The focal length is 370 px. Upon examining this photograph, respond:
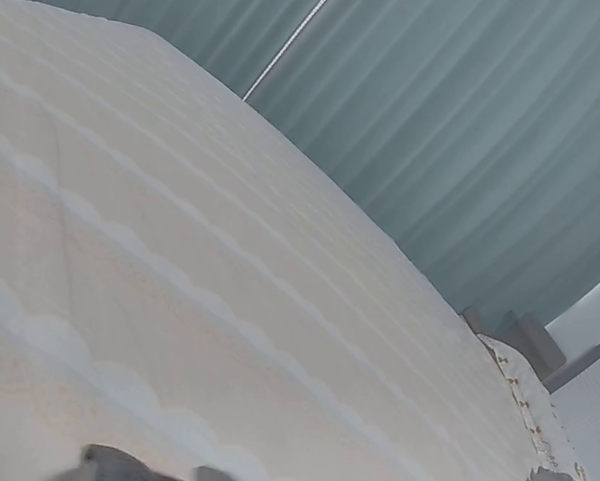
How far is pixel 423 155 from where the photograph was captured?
58.01 inches

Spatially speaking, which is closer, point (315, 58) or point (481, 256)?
point (315, 58)

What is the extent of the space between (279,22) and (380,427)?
1.335 metres

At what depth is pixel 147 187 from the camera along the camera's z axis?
8.82 inches

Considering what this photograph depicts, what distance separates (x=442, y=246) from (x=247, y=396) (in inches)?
63.00

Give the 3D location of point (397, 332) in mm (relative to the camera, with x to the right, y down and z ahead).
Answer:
(120, 106, 461)

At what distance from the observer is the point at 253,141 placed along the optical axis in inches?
24.72

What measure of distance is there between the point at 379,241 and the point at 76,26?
2.552ft

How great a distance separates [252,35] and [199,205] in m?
1.219

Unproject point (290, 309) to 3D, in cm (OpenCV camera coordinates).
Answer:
(-0.5, 4.7, 26.0)

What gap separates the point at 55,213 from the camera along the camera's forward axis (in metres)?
0.140

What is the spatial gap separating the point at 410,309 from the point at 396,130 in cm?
95.4

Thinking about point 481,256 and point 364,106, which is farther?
point 481,256

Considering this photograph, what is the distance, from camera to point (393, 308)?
0.539 metres

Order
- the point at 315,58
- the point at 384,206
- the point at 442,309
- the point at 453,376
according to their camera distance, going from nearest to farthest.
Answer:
the point at 453,376 < the point at 442,309 < the point at 315,58 < the point at 384,206

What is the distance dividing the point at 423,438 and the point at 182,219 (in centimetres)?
26.8

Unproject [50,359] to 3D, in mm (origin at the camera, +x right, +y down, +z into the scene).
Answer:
(-74, 37, 93)

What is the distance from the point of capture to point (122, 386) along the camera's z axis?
0.109 metres

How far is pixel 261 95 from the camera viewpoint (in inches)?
52.96

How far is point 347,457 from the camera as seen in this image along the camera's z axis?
19.4 centimetres

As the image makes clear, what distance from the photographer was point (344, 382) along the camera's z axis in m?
0.251

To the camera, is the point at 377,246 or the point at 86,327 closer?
the point at 86,327

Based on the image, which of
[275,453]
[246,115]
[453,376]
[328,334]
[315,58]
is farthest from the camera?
[315,58]
